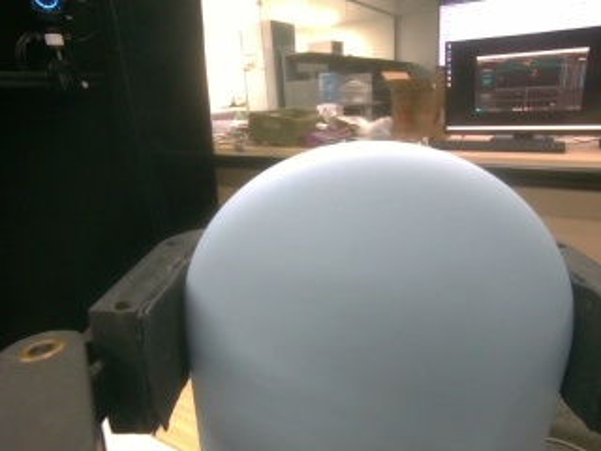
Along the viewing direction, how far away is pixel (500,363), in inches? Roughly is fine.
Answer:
Approx. 3 inches.
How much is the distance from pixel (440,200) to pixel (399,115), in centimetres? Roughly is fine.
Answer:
Approx. 164 centimetres.
